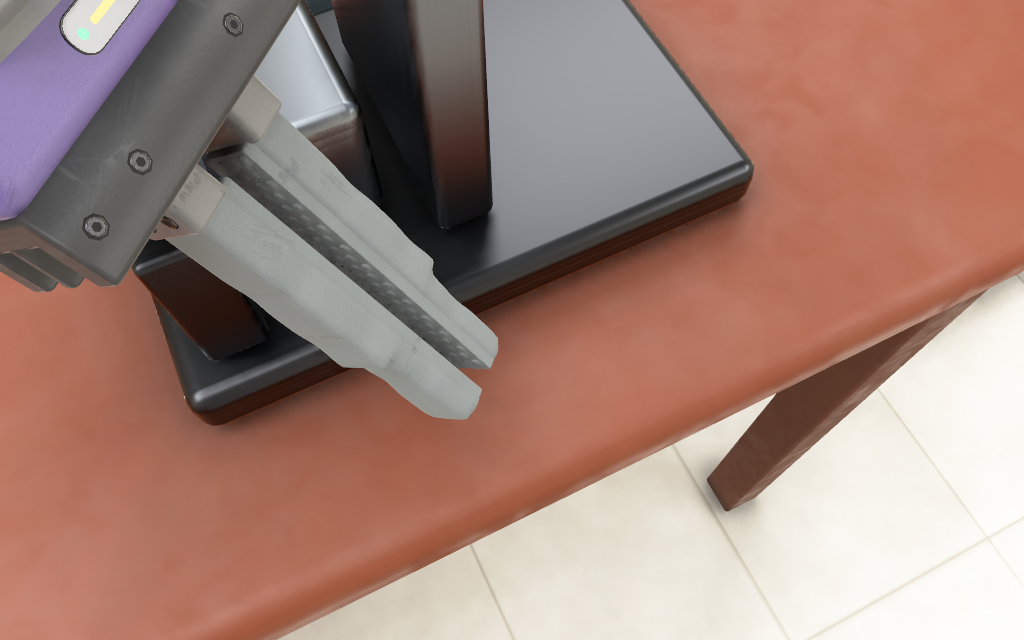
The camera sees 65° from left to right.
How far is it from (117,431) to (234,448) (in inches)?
1.95

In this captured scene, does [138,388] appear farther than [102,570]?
Yes

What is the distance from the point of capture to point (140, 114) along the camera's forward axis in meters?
0.150

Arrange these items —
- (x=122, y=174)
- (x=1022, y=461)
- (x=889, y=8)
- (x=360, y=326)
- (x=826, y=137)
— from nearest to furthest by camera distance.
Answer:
(x=122, y=174)
(x=360, y=326)
(x=826, y=137)
(x=889, y=8)
(x=1022, y=461)

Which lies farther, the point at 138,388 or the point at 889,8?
the point at 889,8

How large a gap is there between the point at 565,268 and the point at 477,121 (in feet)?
0.279

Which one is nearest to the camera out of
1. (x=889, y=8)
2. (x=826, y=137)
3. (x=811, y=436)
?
(x=826, y=137)

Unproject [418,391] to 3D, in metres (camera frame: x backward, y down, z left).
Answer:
(-0.226, 0.020, 0.026)

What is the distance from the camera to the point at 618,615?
3.254 ft

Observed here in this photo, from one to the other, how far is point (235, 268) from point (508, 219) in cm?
17.0

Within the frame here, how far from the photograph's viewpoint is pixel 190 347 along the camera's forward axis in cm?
31.3

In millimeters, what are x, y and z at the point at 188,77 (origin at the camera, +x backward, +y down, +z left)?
(-157, -48, 64)

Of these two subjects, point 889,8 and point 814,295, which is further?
point 889,8

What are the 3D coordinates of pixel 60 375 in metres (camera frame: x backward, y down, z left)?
(-0.338, 0.023, 0.191)

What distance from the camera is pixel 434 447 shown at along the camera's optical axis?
1.060ft

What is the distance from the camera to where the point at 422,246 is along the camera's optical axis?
0.332m

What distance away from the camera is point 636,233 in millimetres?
346

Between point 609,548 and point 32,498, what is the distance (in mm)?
810

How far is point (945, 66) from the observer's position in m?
0.410

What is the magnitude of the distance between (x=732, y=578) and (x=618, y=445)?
0.773 metres

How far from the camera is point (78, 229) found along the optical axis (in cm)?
14.1

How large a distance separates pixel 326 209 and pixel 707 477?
37.54 inches

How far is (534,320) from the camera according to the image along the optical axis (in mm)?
348
